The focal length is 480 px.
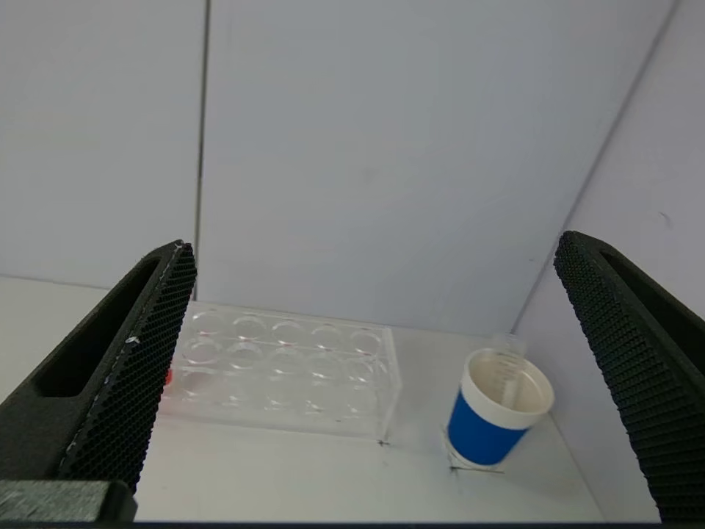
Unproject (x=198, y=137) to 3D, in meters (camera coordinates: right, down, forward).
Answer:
(-0.149, -0.122, 0.458)

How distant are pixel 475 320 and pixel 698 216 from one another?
279 mm

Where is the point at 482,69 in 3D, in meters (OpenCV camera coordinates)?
(0.118, -0.178, 0.443)

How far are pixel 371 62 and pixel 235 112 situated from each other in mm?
134

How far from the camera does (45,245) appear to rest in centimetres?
51.0

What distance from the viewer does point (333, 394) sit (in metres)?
0.458

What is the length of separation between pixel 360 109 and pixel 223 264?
0.748ft

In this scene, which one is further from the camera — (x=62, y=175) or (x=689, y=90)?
(x=62, y=175)

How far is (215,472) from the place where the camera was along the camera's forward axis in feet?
1.262

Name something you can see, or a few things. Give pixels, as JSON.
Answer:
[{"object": "empty clear tube", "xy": [511, 364]}]

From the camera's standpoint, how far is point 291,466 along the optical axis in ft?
1.329

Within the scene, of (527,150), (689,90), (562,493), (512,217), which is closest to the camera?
(689,90)

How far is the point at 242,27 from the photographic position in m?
0.409

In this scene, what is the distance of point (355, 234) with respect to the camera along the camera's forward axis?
1.731 ft

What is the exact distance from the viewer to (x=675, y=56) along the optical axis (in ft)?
1.376

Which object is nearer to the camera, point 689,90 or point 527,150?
point 689,90

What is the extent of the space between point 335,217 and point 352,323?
0.147m

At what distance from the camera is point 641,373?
91mm
